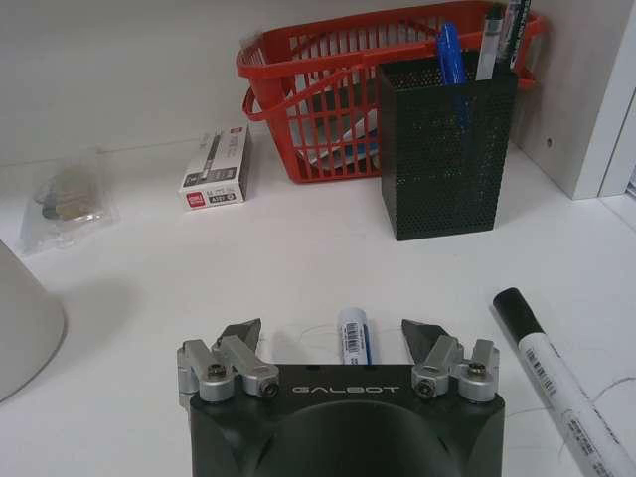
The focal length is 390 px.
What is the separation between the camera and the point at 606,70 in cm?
24.7

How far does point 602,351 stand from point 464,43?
0.740 feet

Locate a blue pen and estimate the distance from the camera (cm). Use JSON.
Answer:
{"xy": [451, 55], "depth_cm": 26.1}

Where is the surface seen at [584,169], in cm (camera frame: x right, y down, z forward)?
(20.0, -5.4, 28.3)

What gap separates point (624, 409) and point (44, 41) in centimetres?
61.4

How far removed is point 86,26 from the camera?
1.437 feet

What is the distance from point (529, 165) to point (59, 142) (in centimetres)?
57.1

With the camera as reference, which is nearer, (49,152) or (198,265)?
(198,265)

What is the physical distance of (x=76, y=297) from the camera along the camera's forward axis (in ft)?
0.948

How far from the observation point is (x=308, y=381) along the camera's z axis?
12.8 centimetres

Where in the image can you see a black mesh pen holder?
[447, 160]

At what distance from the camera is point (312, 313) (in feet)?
0.805

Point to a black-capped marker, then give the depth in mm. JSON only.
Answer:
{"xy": [557, 372], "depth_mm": 180}

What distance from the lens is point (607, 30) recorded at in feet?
0.794

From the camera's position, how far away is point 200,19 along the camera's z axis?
1.423 feet

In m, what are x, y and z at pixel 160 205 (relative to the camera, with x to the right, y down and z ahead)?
(-0.151, -0.037, 0.385)

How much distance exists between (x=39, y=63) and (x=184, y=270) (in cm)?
37.0

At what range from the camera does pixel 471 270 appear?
0.839ft

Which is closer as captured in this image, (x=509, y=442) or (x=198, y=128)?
(x=509, y=442)

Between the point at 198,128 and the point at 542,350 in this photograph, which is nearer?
the point at 542,350

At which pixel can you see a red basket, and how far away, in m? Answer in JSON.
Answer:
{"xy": [308, 109], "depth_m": 0.319}
